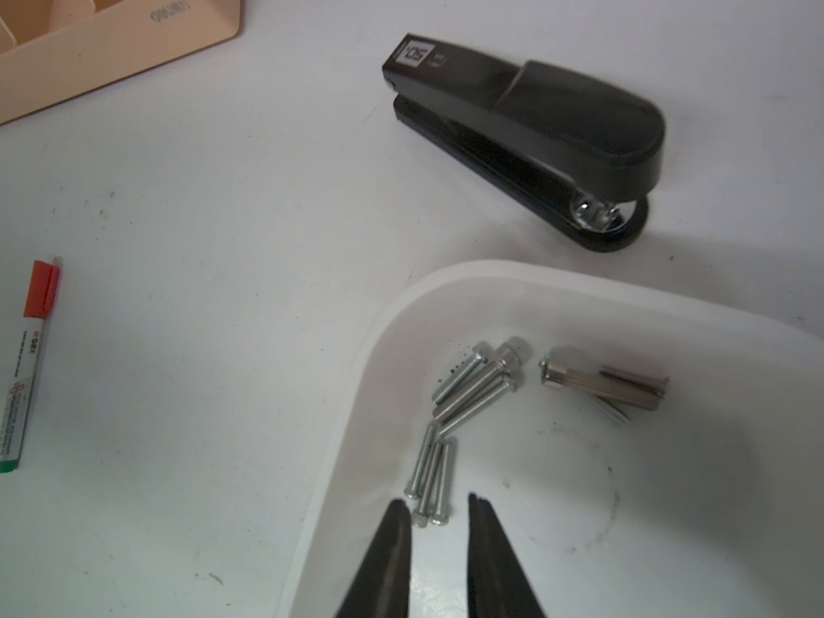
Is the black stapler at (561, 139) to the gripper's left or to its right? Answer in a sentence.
Aligning the TCP with the black stapler at (561, 139) requires a shift to the right.
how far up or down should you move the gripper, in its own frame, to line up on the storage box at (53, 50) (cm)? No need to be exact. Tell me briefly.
Move 13 cm up.
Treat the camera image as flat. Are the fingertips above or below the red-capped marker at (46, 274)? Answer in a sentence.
The fingertips appear below the red-capped marker at (46, 274) in the camera image.
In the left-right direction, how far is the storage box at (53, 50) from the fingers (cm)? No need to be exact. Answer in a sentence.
For the fingers to line up with the storage box at (53, 50), the hand should shift 28 cm to the left.
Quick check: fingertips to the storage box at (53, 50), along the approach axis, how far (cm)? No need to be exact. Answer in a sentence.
The fingertips would come level with the storage box at (53, 50) after a forward move of 26 cm.
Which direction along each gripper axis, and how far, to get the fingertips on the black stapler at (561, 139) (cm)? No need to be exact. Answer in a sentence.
You'd move 5 cm to the right, 8 cm up and 9 cm forward.
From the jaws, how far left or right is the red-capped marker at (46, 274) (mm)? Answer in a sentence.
The left/right displacement of the red-capped marker at (46, 274) relative to the tool tip is 290 mm to the left.
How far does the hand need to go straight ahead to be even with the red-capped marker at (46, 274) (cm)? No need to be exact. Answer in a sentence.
For the fingertips to be even with the red-capped marker at (46, 274), the arm must advance 19 cm.
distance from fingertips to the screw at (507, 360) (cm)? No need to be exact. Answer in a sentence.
Measured at the fingertips, my distance to the screw at (507, 360) is 9 cm.
